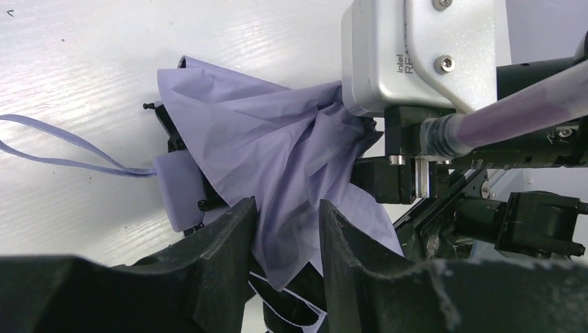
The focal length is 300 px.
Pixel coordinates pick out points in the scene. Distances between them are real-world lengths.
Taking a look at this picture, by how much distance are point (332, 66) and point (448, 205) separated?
0.28 m

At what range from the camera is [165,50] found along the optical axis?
0.22m

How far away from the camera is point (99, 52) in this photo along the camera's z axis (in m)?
0.19

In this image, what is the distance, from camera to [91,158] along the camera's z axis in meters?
0.20

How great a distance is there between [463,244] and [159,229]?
1.507 ft

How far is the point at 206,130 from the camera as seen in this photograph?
161mm

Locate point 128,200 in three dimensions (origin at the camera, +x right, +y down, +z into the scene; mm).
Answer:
(-120, 21, 211)

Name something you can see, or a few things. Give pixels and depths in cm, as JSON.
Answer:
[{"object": "umbrella", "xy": [263, 146], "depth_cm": 16.8}, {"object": "handle", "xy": [177, 194], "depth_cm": 17.8}]

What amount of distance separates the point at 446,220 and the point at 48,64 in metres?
0.47

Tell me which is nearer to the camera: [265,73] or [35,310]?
[35,310]

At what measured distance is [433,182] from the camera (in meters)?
0.14

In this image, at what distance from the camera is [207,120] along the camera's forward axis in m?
0.16

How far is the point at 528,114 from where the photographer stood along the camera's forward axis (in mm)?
68

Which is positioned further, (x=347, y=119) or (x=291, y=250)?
(x=347, y=119)

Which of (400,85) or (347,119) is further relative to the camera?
(347,119)

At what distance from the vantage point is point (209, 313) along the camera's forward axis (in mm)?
71

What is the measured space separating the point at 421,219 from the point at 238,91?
325 millimetres

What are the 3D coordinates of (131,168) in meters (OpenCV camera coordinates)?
(-0.117, -0.001, 0.209)
